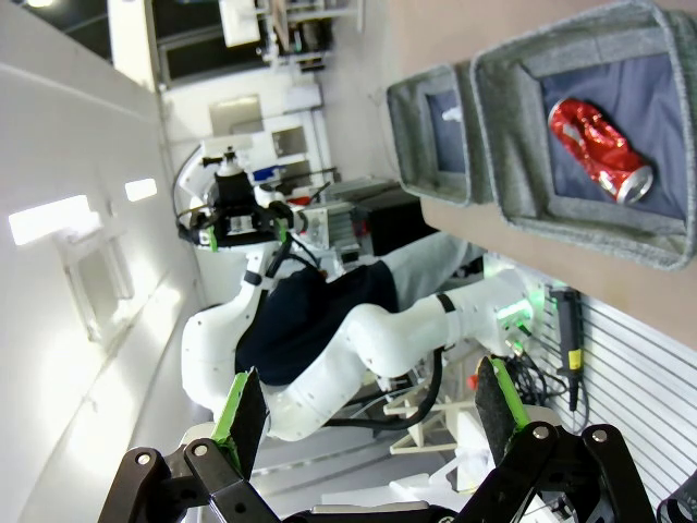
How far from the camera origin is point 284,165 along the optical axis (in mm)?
5998

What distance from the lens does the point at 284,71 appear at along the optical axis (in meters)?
5.586

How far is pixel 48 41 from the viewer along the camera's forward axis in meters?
2.095

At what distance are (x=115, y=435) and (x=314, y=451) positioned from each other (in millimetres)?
1853

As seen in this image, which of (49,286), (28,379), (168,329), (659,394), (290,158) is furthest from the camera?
(290,158)

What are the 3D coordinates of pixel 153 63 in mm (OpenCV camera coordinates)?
(-2890, -3092, 4916)

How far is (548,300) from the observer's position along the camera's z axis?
2.449 ft

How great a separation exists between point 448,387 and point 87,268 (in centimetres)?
257.4

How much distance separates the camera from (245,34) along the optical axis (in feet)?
14.630

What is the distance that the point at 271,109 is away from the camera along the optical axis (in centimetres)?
571.9

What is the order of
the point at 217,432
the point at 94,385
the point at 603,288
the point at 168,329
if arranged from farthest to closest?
the point at 168,329 > the point at 94,385 > the point at 603,288 > the point at 217,432

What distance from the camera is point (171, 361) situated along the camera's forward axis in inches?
146.49

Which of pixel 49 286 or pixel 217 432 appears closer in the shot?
pixel 217 432

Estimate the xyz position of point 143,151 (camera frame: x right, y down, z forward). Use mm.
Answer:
(-2532, -1483, 4386)

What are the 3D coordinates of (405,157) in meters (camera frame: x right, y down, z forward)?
(0.121, -0.236, 0.803)

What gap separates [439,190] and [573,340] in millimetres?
391

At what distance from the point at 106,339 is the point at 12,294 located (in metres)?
1.003

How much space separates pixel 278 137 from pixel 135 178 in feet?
8.290

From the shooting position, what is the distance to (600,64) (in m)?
0.320

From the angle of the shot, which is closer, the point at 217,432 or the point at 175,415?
the point at 217,432

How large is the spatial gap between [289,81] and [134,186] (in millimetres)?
3029

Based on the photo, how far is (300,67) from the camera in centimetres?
543.8
